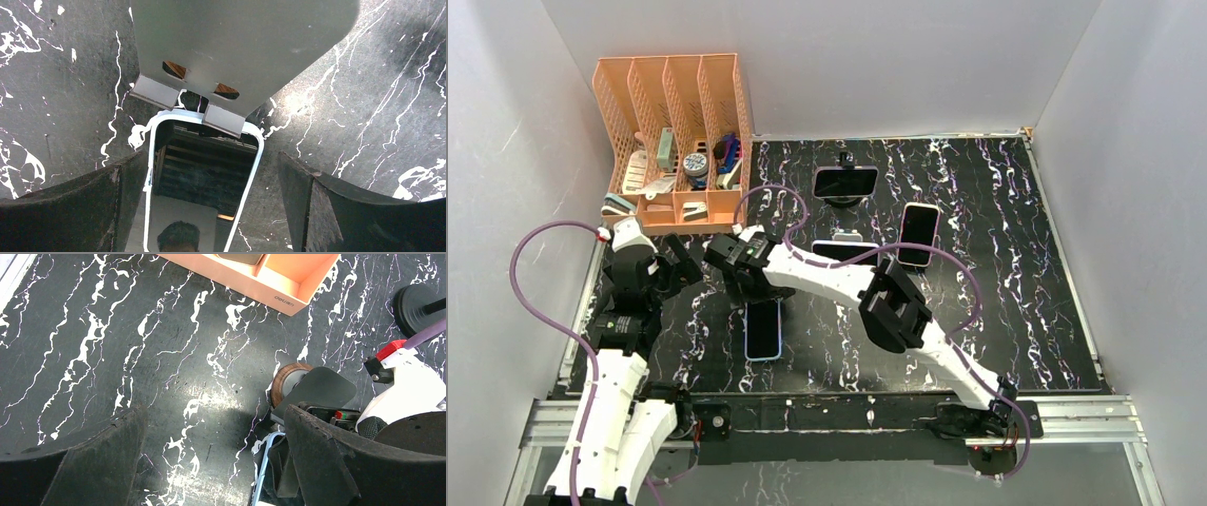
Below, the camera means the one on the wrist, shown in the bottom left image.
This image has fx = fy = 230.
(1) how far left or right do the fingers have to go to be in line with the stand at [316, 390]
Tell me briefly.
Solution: Roughly 126 mm right for the stand at [316, 390].
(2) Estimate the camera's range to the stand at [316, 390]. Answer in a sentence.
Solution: That's 289 mm.
